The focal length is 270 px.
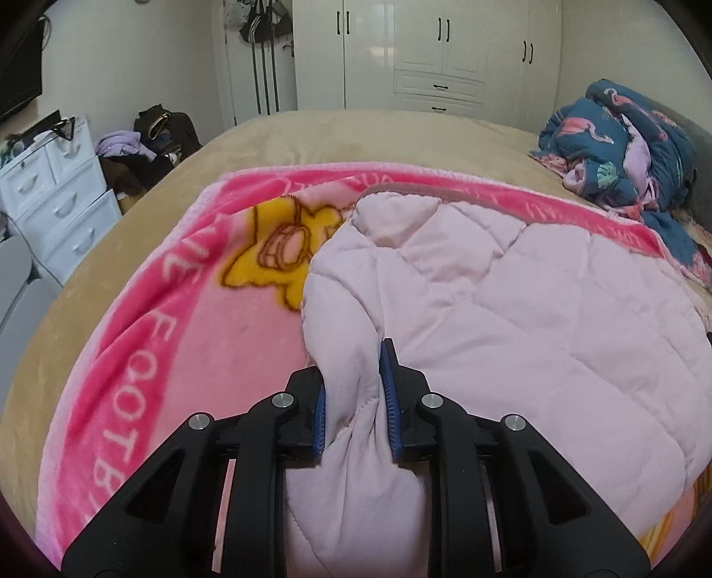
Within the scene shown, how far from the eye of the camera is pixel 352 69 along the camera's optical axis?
1.735m

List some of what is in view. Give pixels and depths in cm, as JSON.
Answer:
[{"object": "pink fleece blanket", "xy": [147, 338], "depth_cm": 21.4}, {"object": "tan bedspread", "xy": [312, 134], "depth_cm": 78.7}]

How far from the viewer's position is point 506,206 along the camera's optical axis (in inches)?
16.31

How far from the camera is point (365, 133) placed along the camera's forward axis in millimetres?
800

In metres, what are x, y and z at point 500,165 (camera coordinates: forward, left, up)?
(0.649, -0.410, 0.332)

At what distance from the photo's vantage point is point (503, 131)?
105.6cm

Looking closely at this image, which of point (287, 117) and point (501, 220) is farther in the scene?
point (287, 117)

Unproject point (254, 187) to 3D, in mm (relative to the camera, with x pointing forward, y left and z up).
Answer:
(416, 169, 158)

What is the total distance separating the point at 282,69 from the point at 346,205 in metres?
2.836

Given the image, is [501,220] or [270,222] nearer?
[501,220]

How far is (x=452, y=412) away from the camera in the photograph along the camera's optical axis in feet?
0.222

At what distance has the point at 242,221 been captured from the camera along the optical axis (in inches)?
12.45

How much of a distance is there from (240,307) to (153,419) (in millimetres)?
142

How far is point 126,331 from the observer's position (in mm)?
206

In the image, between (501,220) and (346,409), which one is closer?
(346,409)

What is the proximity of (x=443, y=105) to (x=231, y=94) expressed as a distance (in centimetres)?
224.1

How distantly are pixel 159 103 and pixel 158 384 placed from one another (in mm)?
2368

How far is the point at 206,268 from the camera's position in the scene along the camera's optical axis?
0.286 metres
